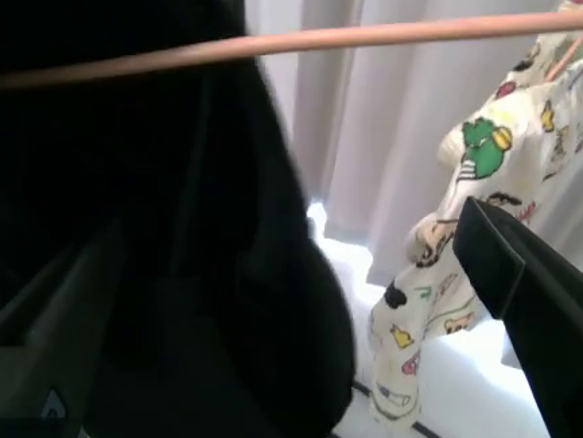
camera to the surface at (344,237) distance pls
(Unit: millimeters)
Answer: Approximately 1390mm.
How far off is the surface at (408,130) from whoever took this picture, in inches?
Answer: The surface at (408,130) sits about 41.2in away.
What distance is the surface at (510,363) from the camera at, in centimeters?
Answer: The depth is 115.5cm.
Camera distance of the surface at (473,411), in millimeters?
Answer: I'd say 1107mm.
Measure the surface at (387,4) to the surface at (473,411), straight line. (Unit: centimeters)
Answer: It comes to 97.0cm.
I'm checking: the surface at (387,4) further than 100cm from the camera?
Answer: no
